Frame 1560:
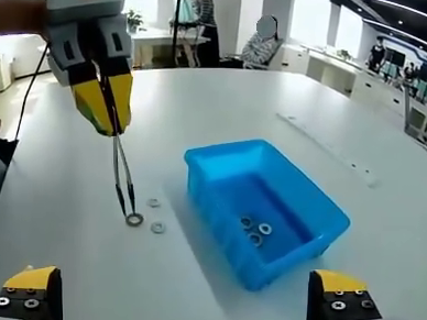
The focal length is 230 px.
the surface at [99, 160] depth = 31.7 cm
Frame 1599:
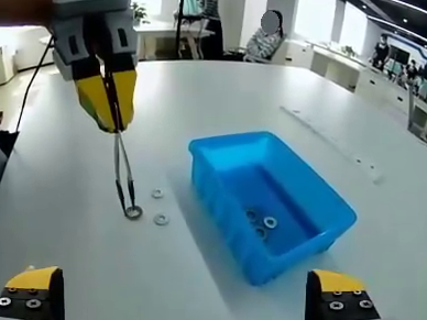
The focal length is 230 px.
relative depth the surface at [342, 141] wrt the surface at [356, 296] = 38.1 cm
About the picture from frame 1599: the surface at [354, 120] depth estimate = 59.6 cm
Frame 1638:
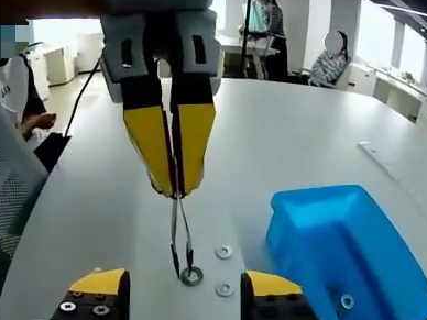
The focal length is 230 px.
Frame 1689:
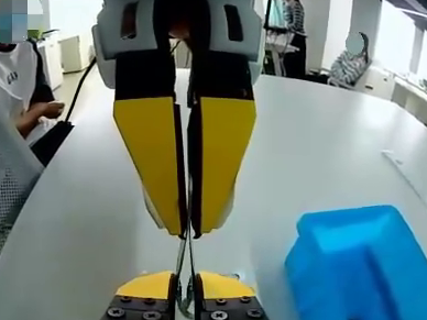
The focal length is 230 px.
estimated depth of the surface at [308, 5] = 331.6 cm
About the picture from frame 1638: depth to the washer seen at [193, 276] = 18.0 cm
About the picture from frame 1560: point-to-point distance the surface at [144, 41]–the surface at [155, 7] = 202.8 cm
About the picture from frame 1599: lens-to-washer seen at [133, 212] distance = 23.1 cm
